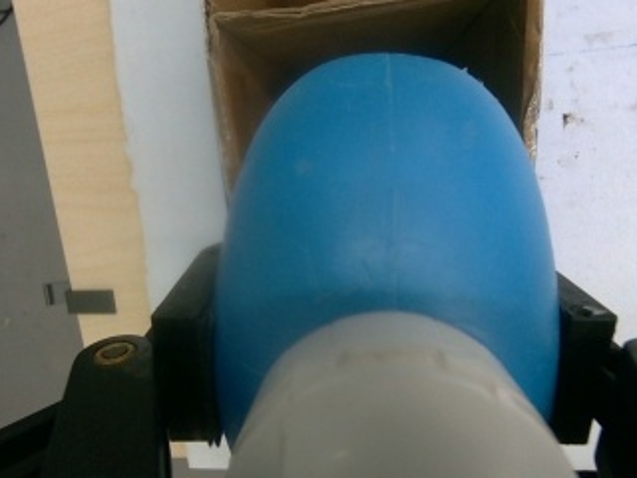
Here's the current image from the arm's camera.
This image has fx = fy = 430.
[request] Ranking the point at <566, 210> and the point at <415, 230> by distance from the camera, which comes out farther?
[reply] the point at <566, 210>
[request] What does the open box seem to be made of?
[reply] Brown cardboard
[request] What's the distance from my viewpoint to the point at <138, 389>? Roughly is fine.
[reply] 6 centimeters
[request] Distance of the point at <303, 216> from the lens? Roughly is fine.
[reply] 7 centimeters
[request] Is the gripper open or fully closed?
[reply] The gripper is partly open, with its jaws spread apart around an object.
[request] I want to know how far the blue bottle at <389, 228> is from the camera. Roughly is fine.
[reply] 7 centimeters
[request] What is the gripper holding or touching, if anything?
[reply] A blue plastic bottle with a whitish top
